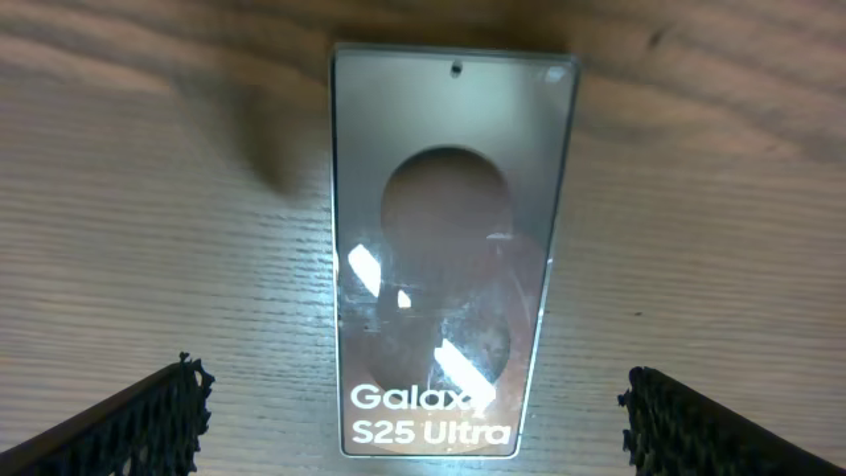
In my own camera frame, to point at the phone at <450, 198> I have to go up.
The forward distance from the fingertips along the gripper's pointing direction to the phone at <450, 198> is 0.066 metres.
